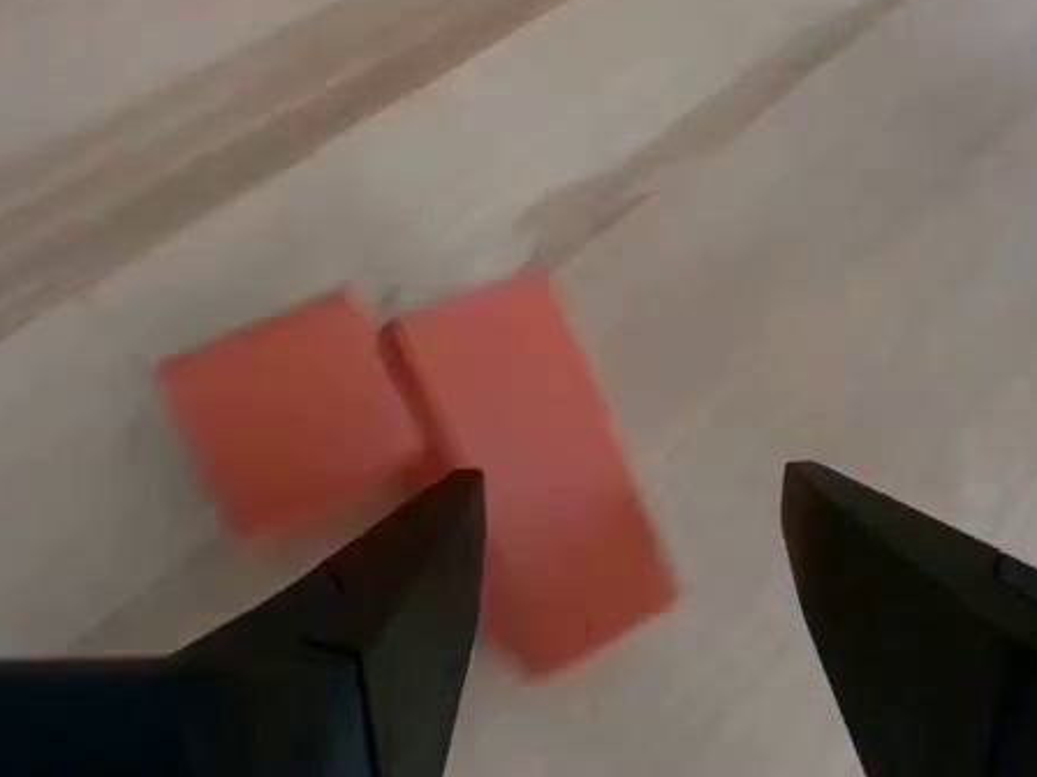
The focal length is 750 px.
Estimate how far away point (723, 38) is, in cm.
18.7
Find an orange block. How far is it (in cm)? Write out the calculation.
Position in the image: (494, 378)
Opposite edges: (469, 296), (596, 648)
Apparent span = sqrt((596 - 469)^2 + (648 - 296)^2) = 374 px
Actual span ≈ 5.9 cm
Distance = focal length * actual span / apparent span = 750 * 5.9 / 374 = 11.8 cm
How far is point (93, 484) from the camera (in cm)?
12.4
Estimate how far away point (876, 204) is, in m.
0.195
